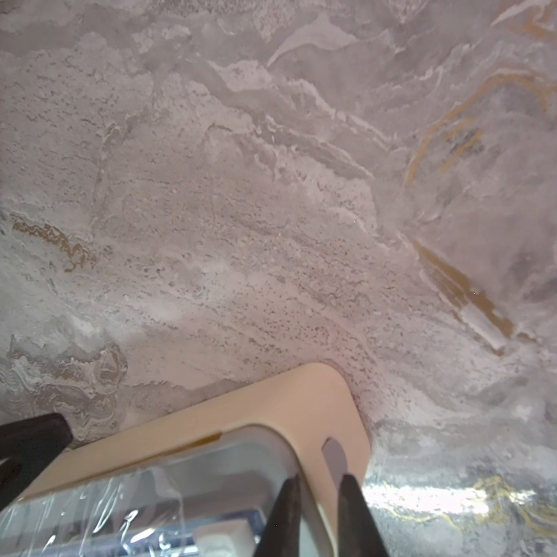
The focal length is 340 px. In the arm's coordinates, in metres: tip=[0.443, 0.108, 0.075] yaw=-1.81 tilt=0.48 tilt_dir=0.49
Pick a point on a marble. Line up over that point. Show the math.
Marble: pixel (480, 203)
Where the gripper would land: (332, 468)
Offset right in the picture ≈ 0.043 m
Offset up in the picture ≈ 0.081 m
Picture right, in the arm's axes = (cos(yaw), sin(yaw)) = (cos(-1.81), sin(-1.81)) = (-0.237, -0.972)
Picture up, in the arm's axes = (-sin(yaw), cos(yaw)) = (0.972, -0.237)
Move = offset right · picture right + offset up · picture up = 0.043 · (-0.237, -0.972) + 0.081 · (0.972, -0.237) = (0.069, -0.061) m
Target = tip + move = (0.443, 0.108) + (0.069, -0.061) = (0.512, 0.047) m
Distance to move = √(0.069² + (-0.061)²) = 0.092 m
Already lined up (within 0.02 m)? 0.092 ≥ 0.02, so no
